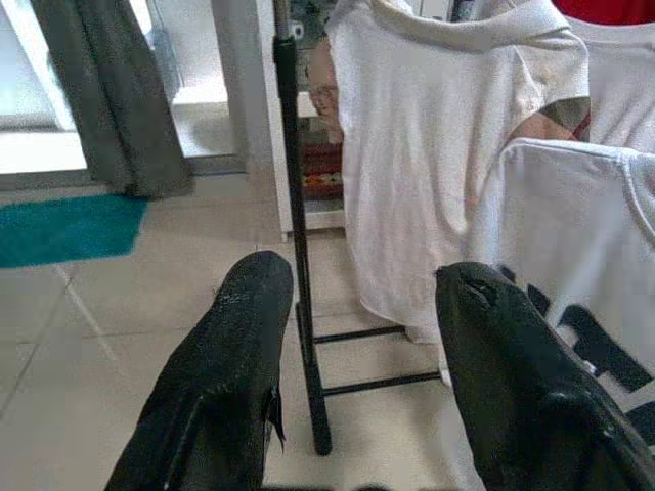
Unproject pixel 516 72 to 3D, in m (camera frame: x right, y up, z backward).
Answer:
(0.209, 0.199, -0.469)

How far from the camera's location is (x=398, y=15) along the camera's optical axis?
0.506 meters

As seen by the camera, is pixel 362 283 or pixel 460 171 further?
pixel 362 283

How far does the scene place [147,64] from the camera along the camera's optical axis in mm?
1075

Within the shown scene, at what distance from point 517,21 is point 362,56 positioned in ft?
0.661

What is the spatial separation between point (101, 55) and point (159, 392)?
123.0 cm

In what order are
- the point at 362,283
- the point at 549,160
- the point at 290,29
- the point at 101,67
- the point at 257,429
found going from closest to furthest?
the point at 257,429, the point at 549,160, the point at 290,29, the point at 362,283, the point at 101,67

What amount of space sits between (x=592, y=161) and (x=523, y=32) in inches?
9.54

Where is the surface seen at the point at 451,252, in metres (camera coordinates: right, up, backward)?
(0.185, -0.008, -0.645)

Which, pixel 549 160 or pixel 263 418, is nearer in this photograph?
pixel 263 418

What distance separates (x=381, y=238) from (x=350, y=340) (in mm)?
383

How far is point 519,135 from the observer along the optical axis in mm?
489

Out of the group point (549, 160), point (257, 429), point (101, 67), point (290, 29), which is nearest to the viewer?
point (257, 429)

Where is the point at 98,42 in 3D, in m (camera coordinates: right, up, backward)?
(-0.577, 0.506, -1.017)

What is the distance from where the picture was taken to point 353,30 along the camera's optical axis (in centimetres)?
55.1

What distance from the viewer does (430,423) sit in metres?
0.865

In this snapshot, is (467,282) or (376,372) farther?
(376,372)

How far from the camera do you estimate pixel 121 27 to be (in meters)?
1.004

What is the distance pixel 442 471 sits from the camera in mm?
800

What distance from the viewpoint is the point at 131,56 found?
104.8 cm

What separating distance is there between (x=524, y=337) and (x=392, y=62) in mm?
549

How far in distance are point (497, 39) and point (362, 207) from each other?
1.054 ft

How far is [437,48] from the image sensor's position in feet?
1.659
